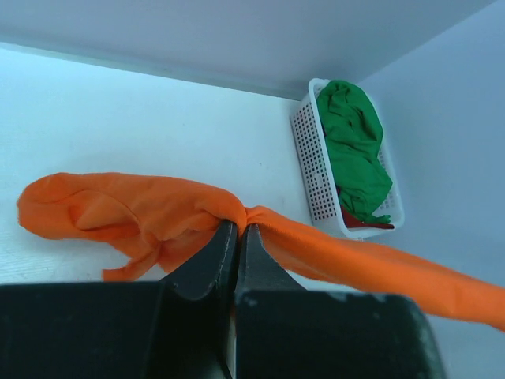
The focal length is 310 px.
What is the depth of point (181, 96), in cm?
57.9
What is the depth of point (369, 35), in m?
0.609
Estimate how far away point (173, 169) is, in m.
0.536
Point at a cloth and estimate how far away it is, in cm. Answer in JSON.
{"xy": [349, 120], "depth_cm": 70.5}
